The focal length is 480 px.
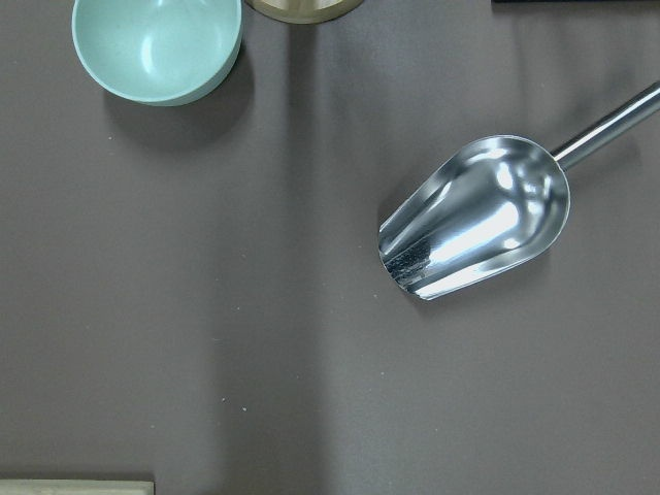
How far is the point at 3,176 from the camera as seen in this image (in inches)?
16.79

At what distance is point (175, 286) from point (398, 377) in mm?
203

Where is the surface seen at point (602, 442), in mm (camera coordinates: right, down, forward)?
(214, 156, 375)

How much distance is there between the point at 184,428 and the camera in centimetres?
39.8

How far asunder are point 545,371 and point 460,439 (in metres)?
0.087

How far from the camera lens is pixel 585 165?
39.4 cm

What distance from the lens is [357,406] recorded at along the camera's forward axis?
390 millimetres

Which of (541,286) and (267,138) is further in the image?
(267,138)

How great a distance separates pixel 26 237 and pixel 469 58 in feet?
1.369

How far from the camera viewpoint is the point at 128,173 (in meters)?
0.419

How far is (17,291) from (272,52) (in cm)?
30.8

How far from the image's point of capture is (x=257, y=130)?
41.5 centimetres

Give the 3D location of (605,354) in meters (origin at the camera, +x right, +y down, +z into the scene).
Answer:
(0.220, 0.087, 0.381)

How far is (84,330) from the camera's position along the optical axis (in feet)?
1.346

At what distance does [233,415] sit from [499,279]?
24.7cm

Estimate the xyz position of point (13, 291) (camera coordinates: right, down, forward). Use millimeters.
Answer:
(-278, 40, 417)

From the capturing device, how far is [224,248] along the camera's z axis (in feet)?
1.340

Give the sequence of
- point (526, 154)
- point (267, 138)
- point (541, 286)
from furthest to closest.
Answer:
point (267, 138)
point (541, 286)
point (526, 154)

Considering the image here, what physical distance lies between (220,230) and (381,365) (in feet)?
0.581

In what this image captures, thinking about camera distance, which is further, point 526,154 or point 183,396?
point 183,396

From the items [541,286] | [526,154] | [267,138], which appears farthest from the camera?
[267,138]

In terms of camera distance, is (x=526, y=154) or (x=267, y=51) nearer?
(x=526, y=154)

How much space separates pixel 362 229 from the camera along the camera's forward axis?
40.2 centimetres
